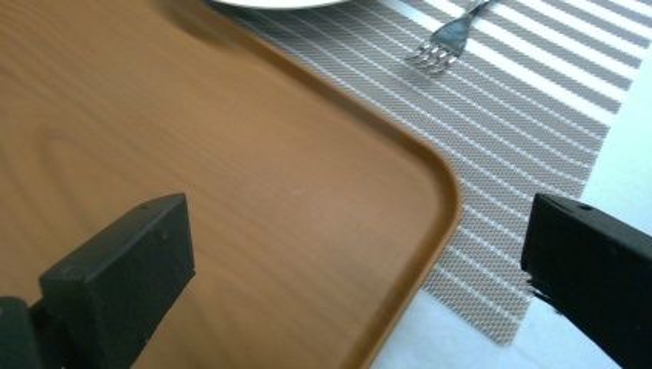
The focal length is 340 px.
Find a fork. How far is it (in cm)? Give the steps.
Pixel: (437, 53)
Edges: (445, 24), (464, 46)
Apparent size = sqrt((464 - 445)^2 + (46 - 24)^2) = 29 px
Actual size ≈ 2.0 cm
Distance from the camera = focal length * actual size / apparent size = 340 * 2.0 / 29 = 23.4 cm
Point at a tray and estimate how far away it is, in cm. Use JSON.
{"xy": [157, 106], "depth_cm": 19.5}
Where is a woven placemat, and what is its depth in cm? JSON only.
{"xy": [514, 113], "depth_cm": 20.5}
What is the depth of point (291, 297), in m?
0.157
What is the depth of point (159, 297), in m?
0.074
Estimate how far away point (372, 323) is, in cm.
15.3
